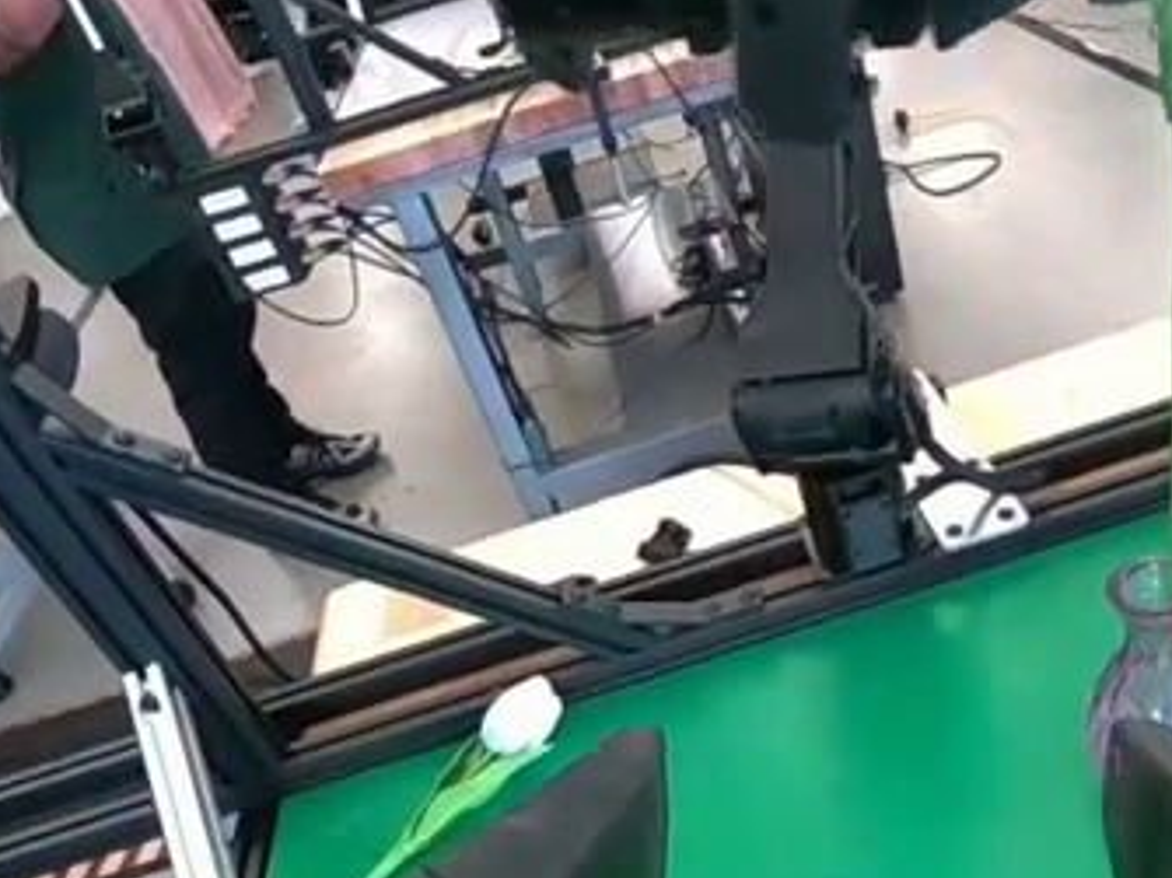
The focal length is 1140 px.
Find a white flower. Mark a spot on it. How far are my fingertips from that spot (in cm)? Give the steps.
Where the fingertips would meet: at (871, 784), depth ~ 10.9 cm
White flower: at (530, 708), depth ~ 58.2 cm
Forward = object depth - fingertip depth = 58.2 - 10.9 = 47.3 cm
Right of the fingertips ~ -12.8 cm
Down from the fingertips ~ 4.2 cm
Straight-line distance = sqrt(forward**2 + right**2 + down**2) = sqrt(47.3**2 + (-12.8)**2 + 4.2**2) = 49.2 cm
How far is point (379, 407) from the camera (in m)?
2.85
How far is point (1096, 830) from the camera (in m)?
0.48
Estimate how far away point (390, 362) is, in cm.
304.5
